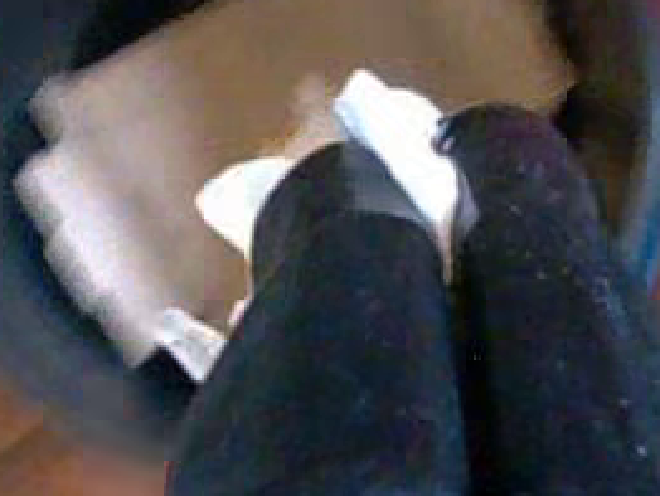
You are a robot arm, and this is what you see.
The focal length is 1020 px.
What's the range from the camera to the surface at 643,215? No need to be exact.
The surface at 643,215 sits about 37 centimeters away.
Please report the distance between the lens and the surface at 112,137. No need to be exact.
Depth: 49 centimeters.
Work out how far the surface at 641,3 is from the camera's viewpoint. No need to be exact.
Roughly 38 centimeters from the viewpoint.
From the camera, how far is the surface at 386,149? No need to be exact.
The surface at 386,149 sits about 8 centimeters away.
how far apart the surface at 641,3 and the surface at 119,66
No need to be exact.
25 centimeters or so.
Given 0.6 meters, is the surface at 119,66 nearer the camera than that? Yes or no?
yes
